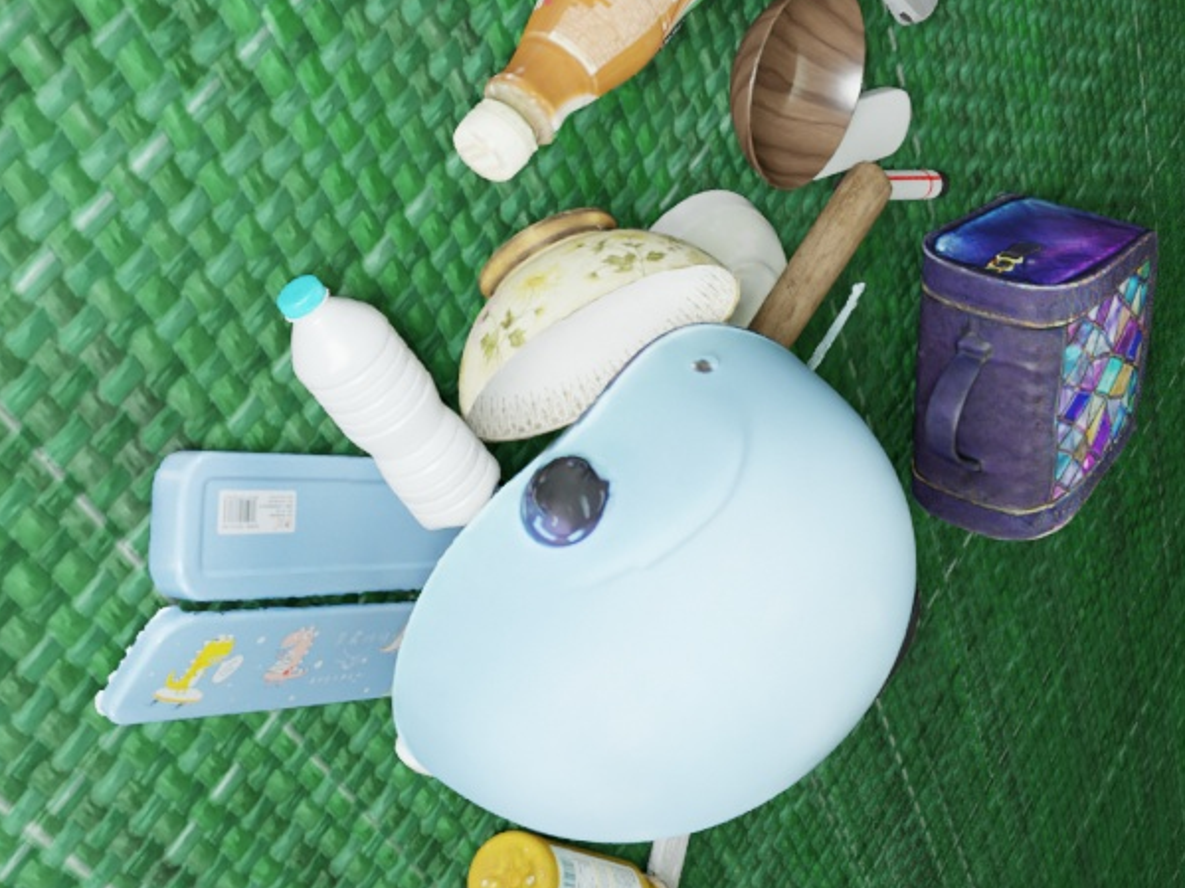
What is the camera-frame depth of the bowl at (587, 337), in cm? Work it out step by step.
Edge pixels: (462, 415), (707, 253)
Actual span parallel to the image plane ≈ 13.8 cm
Span in the image = √((707 − 462)² + (415 − 253)²) = 294 px
Focal length ≈ 1820 px
Depth = focal length × actual span ÷ span in the image = 1820 × 13.8 ÷ 294 = 85.4 cm
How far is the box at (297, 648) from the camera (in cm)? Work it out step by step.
Edge pixels: (95, 706), (453, 532)
Actual span parallel to the image plane ≈ 17.6 cm
Span in the image = √((453 − 95)² + (706 − 532)²) = 398 px
Depth = focal length × actual span ÷ span in the image = 1820 × 17.6 ÷ 398 = 80.5 cm
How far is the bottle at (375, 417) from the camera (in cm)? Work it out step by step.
Edge pixels: (291, 281), (475, 515)
Actual span parallel to the image plane ≈ 12.8 cm
Span in the image = √((475 − 291)² + (515 − 281)²) = 298 px
Depth = focal length × actual span ÷ span in the image = 1820 × 12.8 ÷ 298 = 78.2 cm
